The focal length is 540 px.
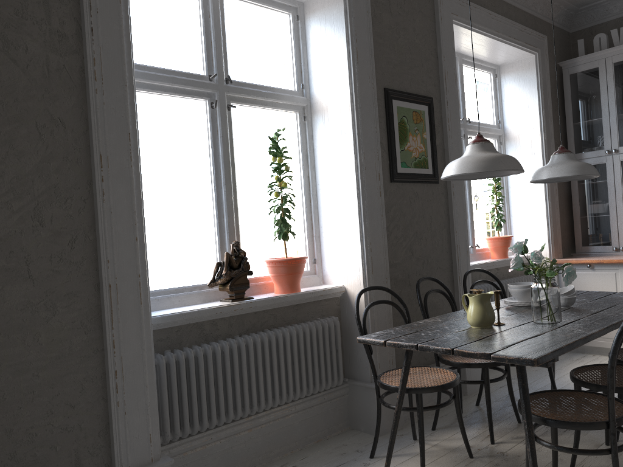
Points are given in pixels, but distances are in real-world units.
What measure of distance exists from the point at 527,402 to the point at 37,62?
233cm

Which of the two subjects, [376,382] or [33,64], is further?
[376,382]

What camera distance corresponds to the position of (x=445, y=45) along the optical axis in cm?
396

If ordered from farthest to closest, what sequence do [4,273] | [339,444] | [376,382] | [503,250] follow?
1. [503,250]
2. [339,444]
3. [376,382]
4. [4,273]

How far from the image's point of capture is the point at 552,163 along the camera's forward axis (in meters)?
3.10

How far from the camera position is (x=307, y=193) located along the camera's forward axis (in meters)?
3.53

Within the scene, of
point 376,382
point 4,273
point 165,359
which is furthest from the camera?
point 376,382

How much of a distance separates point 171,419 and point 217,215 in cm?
111

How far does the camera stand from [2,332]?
1.97 metres

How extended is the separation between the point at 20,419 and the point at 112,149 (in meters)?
1.10

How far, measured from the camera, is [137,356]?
2274 millimetres

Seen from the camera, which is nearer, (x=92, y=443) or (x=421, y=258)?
(x=92, y=443)

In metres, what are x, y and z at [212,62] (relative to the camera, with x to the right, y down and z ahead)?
(-0.70, -0.98, 3.08)

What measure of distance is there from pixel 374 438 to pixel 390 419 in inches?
15.7

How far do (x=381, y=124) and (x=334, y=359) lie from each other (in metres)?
1.51

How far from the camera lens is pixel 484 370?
3049 millimetres

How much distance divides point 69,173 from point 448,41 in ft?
9.49

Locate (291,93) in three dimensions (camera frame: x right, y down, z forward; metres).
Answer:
(-0.28, -0.90, 3.48)

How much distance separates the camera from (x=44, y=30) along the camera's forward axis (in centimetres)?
211

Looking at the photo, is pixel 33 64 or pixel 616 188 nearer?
pixel 33 64

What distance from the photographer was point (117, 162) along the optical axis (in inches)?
88.9

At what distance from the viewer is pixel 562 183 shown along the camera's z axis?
17.3 ft

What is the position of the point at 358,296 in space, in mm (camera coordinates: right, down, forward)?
(130, 351, 3004)
